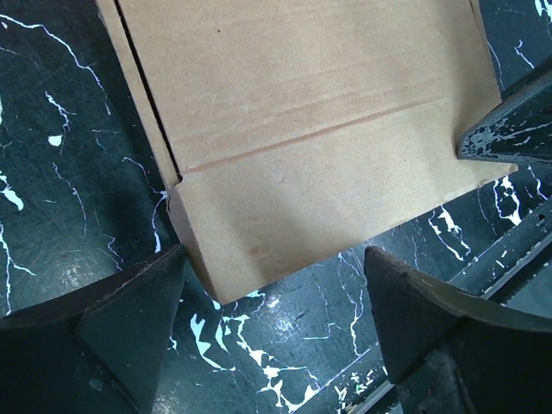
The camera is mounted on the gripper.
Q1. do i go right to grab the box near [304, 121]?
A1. Yes

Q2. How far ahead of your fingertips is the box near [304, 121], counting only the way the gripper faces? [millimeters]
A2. About 38 mm.

